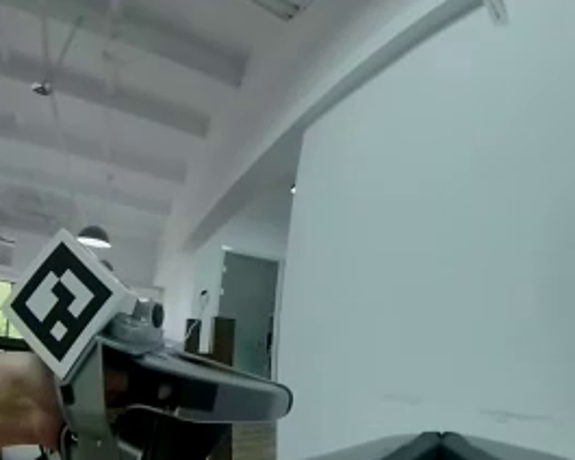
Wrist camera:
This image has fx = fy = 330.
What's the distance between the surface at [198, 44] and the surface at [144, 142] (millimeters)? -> Roughly 2016 millimeters.
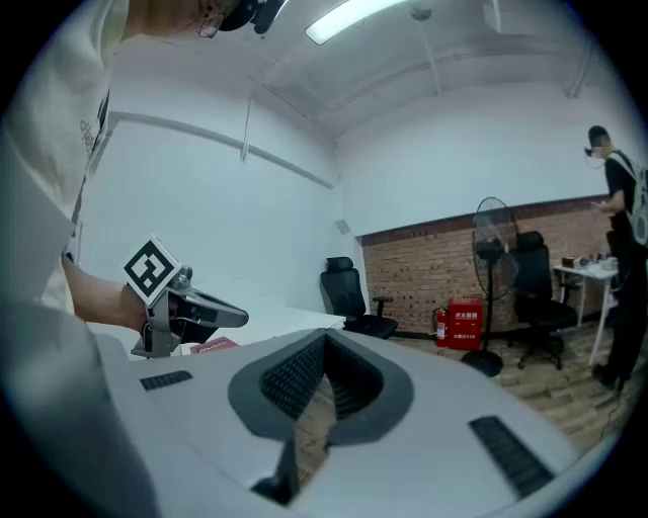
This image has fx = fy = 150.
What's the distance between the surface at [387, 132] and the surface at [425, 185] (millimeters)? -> Roughly 946 millimeters.
